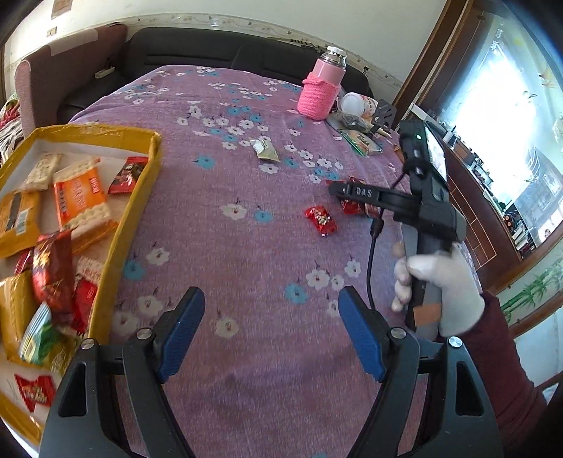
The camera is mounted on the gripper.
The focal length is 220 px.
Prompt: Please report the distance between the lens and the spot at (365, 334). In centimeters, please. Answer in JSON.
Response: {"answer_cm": 8}

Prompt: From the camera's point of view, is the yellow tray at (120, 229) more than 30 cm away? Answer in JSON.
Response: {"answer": false}

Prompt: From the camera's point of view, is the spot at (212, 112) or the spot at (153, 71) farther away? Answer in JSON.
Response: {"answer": "spot at (153, 71)"}

